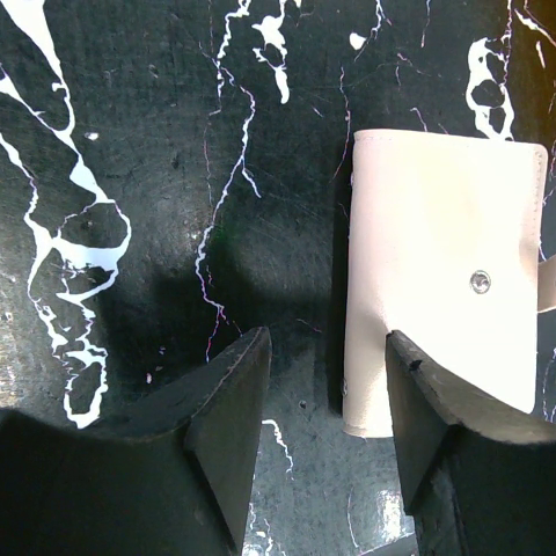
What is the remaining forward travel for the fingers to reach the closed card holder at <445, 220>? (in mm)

Around 36 millimetres.

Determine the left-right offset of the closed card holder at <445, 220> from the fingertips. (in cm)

4.1 centimetres to the right.

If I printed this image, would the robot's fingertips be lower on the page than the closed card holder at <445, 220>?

Yes.

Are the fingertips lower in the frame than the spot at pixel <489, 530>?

No.

